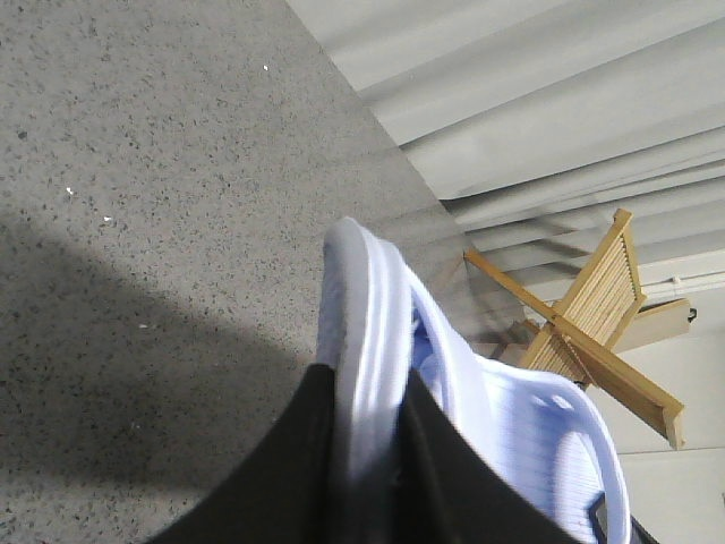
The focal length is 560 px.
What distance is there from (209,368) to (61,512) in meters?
0.116

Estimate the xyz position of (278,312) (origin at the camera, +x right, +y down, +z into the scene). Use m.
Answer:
(-0.066, 0.049, 0.434)

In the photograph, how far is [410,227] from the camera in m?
0.766

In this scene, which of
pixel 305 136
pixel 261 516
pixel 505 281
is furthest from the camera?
pixel 505 281

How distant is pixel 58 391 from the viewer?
26.0 centimetres

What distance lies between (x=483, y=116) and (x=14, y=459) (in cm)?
67.7

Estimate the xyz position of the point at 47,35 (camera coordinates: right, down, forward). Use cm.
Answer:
(-16.5, -11.2, 29.5)

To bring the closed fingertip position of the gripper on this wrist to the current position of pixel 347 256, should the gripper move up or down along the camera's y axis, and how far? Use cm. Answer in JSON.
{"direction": "up", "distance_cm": 3.2}

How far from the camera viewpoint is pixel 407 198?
0.775m

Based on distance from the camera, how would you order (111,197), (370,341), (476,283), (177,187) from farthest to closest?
(476,283) → (177,187) → (111,197) → (370,341)

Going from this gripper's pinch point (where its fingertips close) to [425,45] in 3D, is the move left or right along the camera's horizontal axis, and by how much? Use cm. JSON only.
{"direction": "right", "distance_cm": 6.9}

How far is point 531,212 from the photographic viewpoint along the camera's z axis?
40.26 inches

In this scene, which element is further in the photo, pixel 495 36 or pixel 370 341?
pixel 495 36

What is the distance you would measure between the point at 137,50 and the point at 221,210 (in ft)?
0.373

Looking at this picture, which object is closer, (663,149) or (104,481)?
(104,481)

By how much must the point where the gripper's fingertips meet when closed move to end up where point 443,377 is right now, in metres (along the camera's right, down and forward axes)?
(0.021, 0.001, 0.030)

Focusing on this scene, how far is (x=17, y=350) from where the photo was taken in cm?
24.6

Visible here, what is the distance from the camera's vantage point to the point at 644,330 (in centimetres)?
154.7

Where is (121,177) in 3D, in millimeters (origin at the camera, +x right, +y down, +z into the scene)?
(-137, -41, 320)

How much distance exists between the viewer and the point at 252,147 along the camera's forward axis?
17.69 inches

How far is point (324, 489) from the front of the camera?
8.7 cm

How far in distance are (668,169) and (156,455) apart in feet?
2.783

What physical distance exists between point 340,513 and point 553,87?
72.1cm

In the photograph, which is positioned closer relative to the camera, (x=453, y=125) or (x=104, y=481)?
(x=104, y=481)

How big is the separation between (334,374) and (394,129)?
675 mm

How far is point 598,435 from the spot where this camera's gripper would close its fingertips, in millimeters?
190

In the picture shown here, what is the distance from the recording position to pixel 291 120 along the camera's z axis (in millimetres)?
519
